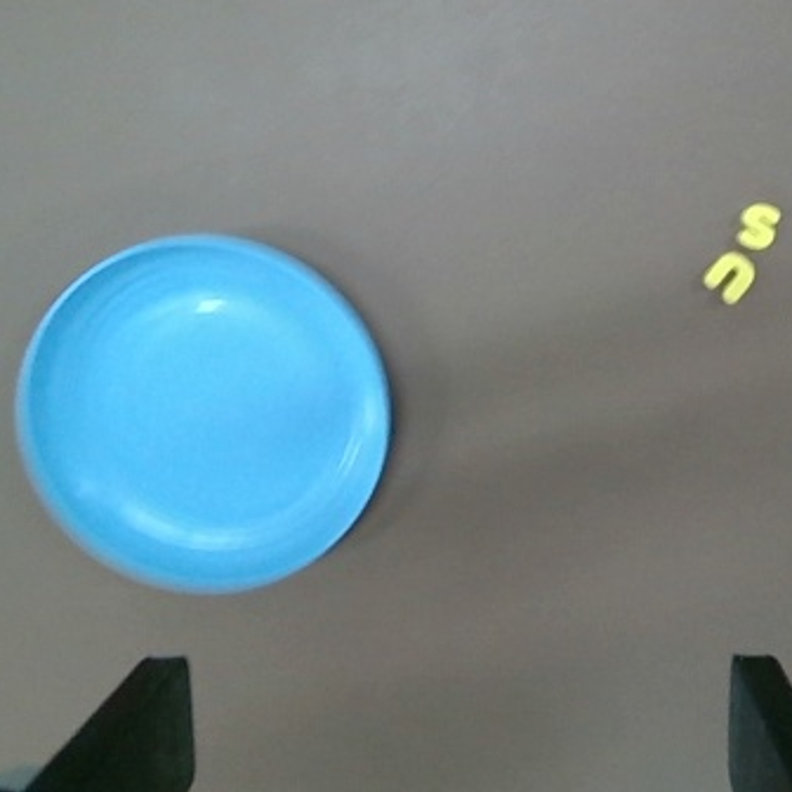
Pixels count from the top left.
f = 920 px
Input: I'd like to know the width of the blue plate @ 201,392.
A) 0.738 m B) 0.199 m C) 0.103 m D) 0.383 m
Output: B
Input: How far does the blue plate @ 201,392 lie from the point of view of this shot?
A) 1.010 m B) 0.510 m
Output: B
